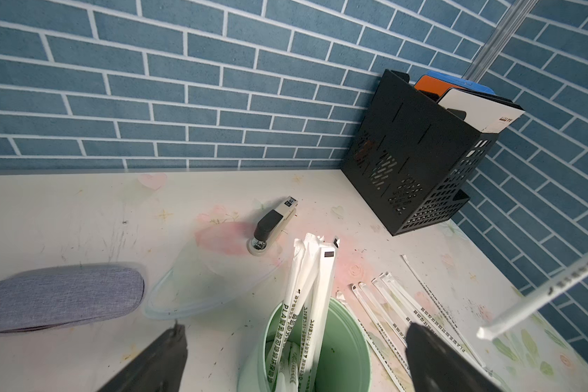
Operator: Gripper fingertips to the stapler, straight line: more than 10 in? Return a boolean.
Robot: True
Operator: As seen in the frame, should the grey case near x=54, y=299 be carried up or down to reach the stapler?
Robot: Up
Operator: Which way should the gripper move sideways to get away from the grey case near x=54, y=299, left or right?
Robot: Right
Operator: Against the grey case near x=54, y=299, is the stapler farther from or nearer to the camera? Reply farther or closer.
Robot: Farther
